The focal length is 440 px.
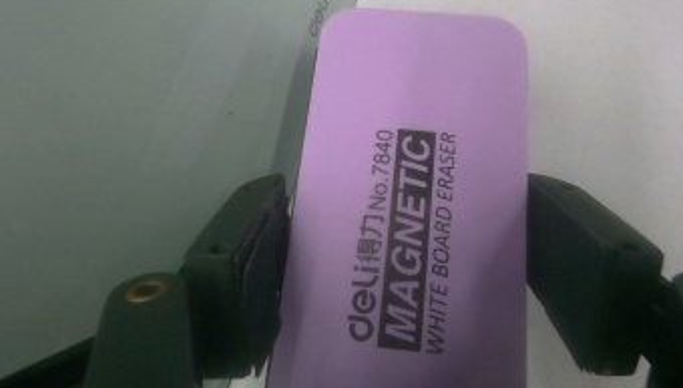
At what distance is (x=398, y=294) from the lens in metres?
0.08

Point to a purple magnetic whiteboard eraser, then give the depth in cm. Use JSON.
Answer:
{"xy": [408, 210], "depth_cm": 8.1}

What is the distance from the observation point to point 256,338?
0.07 meters

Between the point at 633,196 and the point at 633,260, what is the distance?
69 millimetres

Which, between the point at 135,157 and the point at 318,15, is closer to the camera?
the point at 135,157

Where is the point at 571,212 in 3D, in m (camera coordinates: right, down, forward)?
(0.039, 0.003, 0.073)

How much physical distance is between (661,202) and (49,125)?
144 millimetres

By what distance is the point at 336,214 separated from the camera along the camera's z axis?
83mm

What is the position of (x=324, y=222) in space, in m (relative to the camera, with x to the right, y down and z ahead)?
(-0.003, 0.005, 0.082)

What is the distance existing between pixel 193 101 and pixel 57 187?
3.0cm

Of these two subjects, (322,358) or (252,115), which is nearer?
(322,358)

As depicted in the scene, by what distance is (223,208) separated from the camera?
0.09m

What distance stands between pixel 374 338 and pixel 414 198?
0.03 metres

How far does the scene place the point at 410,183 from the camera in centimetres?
8.3

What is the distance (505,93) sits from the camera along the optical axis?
8.6cm

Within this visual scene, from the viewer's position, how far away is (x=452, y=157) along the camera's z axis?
8.4cm

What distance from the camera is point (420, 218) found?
0.08 meters

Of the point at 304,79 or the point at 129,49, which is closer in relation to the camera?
the point at 129,49
